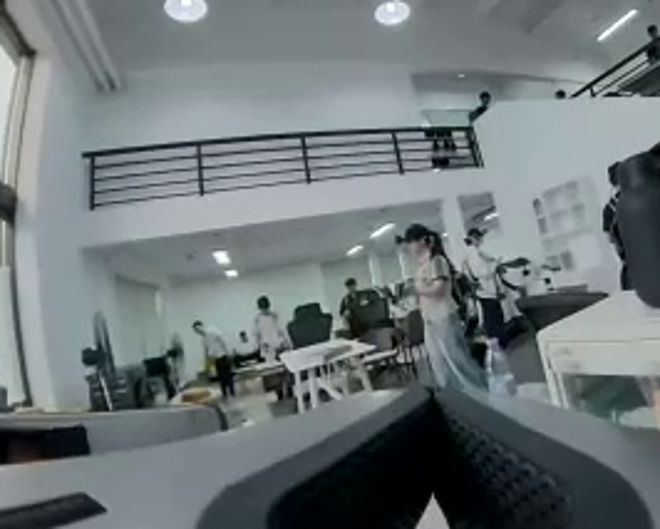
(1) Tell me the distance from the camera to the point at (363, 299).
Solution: Approximately 463 cm.
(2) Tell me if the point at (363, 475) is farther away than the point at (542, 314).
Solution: No.
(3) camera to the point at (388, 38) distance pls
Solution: Approximately 564 cm.
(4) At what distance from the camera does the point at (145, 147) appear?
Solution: Approximately 500 cm.
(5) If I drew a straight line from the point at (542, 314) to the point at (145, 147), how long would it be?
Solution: Approximately 535 cm.
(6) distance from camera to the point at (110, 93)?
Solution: Approximately 505 cm.
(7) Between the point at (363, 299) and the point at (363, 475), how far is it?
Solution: Approximately 458 cm.
